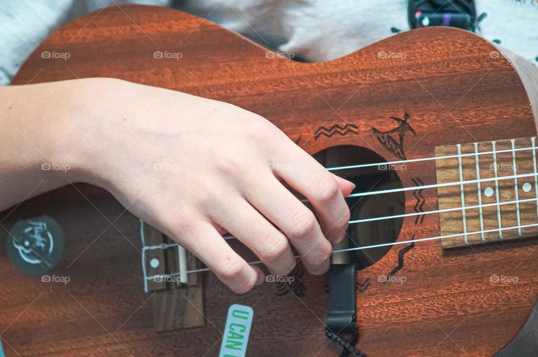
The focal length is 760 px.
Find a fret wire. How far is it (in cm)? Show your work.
Location: (462, 193)
Opposite edges: (458, 144), (465, 242)
Size in the image = √((465 - 458)² + (242 - 144)²) = 98 px
Physical size ≈ 4.4 cm
Depth = focal length × physical size / size in the image = 760 × 4.4 / 98 = 34.1 cm
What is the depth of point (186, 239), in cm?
31.5
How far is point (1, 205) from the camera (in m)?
0.342
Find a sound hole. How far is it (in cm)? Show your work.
Location: (369, 202)
Opposite edges: (355, 146), (382, 257)
Size in the image = √((382 - 355)² + (257 - 146)²) = 114 px
Physical size ≈ 5.6 cm
Depth = focal length × physical size / size in the image = 760 × 5.6 / 114 = 37.3 cm
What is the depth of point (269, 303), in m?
0.339
